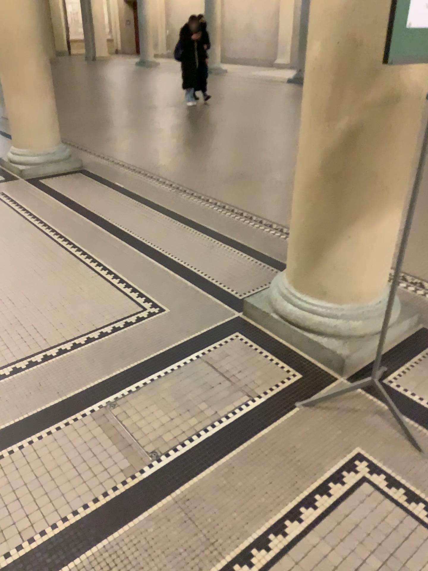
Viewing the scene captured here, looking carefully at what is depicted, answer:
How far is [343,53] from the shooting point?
75.1 inches

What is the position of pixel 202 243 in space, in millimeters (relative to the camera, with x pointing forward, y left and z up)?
(3740, 81, 287)

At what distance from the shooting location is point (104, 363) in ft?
7.90

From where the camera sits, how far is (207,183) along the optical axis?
4945mm

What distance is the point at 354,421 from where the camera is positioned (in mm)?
2041

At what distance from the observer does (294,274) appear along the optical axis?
251cm

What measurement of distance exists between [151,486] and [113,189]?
3662 millimetres

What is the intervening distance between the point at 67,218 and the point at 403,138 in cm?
303

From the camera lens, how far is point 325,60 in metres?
1.95

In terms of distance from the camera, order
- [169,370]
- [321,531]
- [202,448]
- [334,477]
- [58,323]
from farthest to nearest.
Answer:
[58,323] > [169,370] > [202,448] > [334,477] > [321,531]

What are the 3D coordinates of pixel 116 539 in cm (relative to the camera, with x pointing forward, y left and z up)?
(158, 33, -87)

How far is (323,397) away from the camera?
2.17 metres

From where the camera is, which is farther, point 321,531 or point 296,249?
point 296,249

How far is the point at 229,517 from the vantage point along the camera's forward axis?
1.64 meters

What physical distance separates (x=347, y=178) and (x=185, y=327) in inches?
47.3

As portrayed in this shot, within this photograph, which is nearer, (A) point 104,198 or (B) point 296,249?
(B) point 296,249

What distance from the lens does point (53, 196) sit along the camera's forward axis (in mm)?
4711

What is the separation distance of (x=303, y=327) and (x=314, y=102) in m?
1.11

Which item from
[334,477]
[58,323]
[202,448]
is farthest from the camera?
[58,323]

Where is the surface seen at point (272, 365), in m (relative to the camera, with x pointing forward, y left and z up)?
(2.38, -0.30, -0.44)

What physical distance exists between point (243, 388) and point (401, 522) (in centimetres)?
86

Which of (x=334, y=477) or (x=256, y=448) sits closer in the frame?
(x=334, y=477)

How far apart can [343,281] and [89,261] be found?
1.91m
